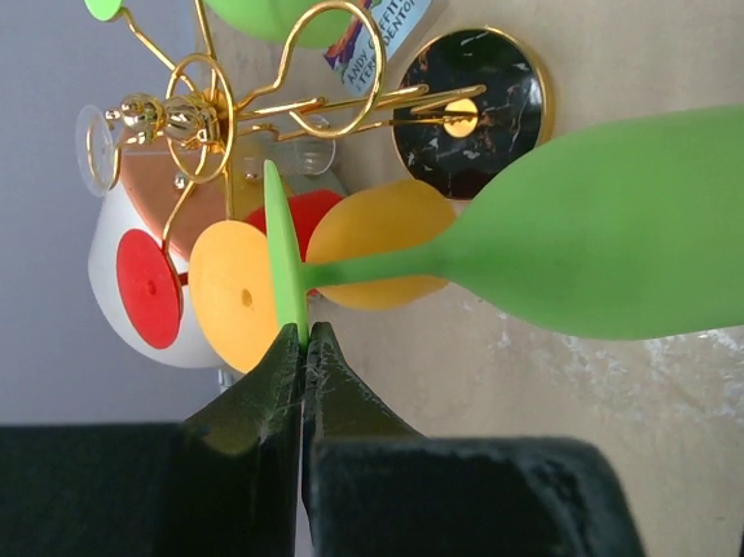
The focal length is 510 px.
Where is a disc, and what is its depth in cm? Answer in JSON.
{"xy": [457, 157], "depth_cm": 46.7}
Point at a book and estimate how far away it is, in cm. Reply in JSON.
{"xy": [403, 4], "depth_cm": 47.3}
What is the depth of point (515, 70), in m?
0.417
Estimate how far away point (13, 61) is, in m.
0.614
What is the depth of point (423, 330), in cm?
55.3
